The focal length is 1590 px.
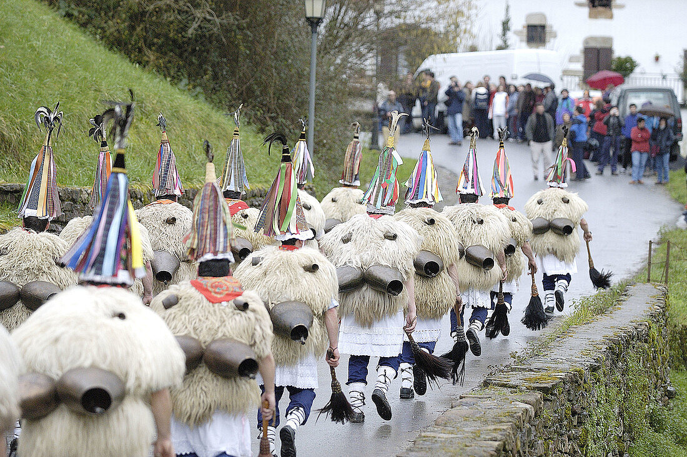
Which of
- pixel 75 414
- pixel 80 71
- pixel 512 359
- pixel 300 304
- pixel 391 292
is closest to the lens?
pixel 75 414

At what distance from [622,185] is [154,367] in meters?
36.8

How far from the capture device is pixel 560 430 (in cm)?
1156

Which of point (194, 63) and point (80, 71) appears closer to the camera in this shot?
point (80, 71)

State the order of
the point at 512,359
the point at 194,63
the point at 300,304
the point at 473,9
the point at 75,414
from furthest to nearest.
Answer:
the point at 473,9, the point at 194,63, the point at 512,359, the point at 300,304, the point at 75,414

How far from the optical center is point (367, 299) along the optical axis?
12836 mm

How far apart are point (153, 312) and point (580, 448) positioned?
5.91 metres

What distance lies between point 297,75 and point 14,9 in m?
7.44

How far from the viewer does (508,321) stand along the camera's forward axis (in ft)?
67.6

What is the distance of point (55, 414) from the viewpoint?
6.76 metres

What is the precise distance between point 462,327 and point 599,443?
292 cm

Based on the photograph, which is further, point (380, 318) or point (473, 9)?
point (473, 9)

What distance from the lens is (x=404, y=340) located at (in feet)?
46.7

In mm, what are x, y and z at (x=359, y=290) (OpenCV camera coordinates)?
(129, 502, 12852)

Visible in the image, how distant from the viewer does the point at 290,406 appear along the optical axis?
11109 millimetres

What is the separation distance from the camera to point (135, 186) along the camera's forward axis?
20359 mm

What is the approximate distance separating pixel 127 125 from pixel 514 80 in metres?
45.3

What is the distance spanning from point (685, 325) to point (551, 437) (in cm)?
1104

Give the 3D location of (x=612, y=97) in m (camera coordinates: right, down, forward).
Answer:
(9.03, -4.41, 53.34)

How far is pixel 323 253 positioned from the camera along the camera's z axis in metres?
13.6

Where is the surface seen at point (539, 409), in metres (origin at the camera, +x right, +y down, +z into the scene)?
(1.31, 1.21, 10.61)

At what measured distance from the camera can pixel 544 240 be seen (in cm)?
2123

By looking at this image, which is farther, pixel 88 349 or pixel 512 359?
pixel 512 359
